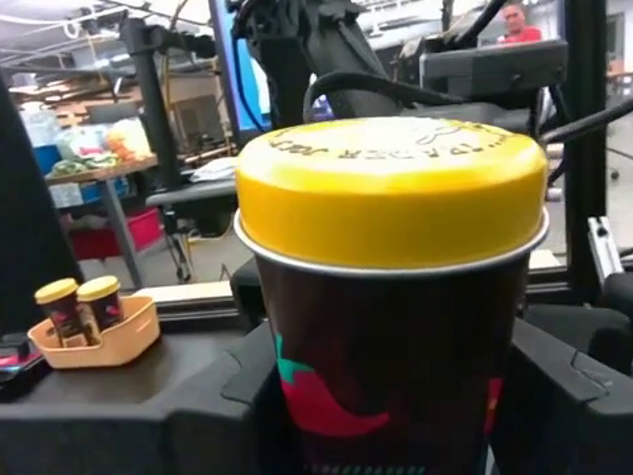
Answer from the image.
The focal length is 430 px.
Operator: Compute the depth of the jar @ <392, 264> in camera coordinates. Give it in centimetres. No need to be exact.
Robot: 5 centimetres
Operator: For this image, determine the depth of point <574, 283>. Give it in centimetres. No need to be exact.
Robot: 49 centimetres
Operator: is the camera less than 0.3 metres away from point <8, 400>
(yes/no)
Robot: No
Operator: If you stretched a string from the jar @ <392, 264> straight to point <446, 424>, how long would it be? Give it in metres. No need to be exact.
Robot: 0.03 metres
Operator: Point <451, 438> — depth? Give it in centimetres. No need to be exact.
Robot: 7 centimetres
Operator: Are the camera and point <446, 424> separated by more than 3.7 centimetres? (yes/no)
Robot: Yes
